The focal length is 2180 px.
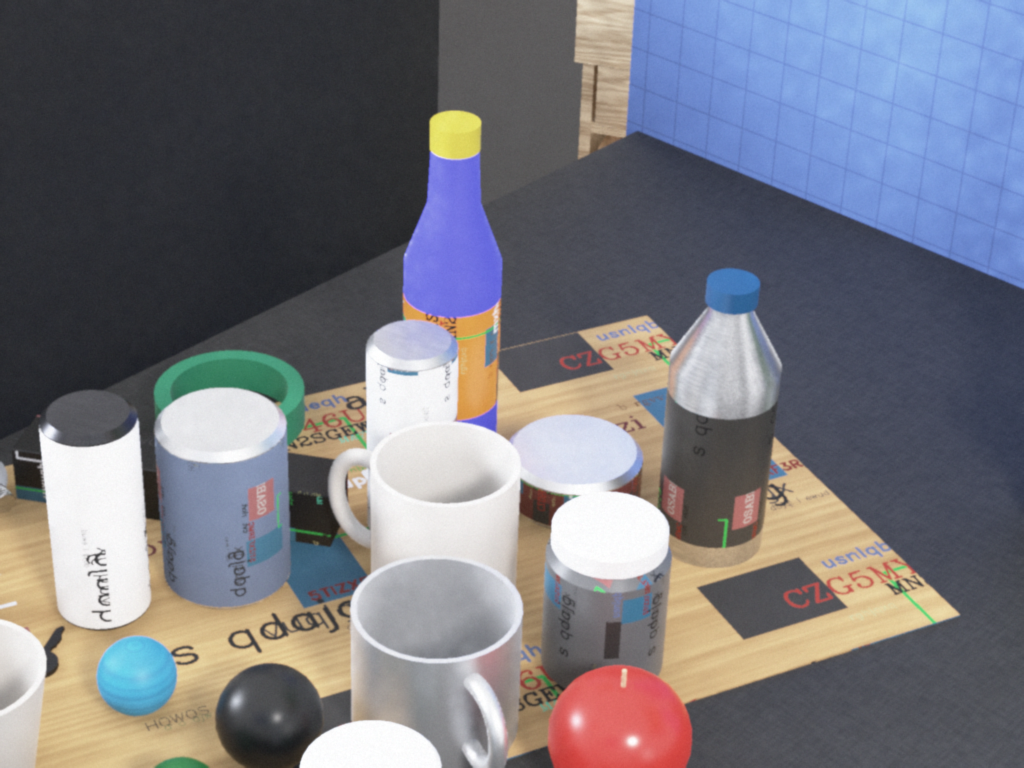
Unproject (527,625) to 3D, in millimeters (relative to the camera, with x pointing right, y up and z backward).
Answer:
(9, -139, -1257)

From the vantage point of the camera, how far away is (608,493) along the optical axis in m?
1.20

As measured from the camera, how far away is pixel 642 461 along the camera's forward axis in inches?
52.99

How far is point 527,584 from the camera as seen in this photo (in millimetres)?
1289

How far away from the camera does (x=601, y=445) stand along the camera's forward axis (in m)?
1.35

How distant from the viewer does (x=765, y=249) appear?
1645 mm

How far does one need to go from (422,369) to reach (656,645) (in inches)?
8.07

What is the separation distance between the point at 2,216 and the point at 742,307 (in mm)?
675

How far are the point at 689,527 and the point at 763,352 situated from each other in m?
0.12

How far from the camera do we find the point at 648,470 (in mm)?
1392

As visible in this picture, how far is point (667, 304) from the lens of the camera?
157.2 centimetres

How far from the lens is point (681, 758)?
1.11 m

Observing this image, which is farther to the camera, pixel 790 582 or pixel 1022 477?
pixel 1022 477

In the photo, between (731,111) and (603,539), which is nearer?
(603,539)

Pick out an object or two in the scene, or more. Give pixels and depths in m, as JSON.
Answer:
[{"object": "mug", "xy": [440, 626], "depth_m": 1.202}]

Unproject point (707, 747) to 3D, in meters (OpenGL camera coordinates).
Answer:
(0.105, -0.196, -1.176)

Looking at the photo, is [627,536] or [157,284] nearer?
[627,536]

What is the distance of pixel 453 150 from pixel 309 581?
0.27 metres
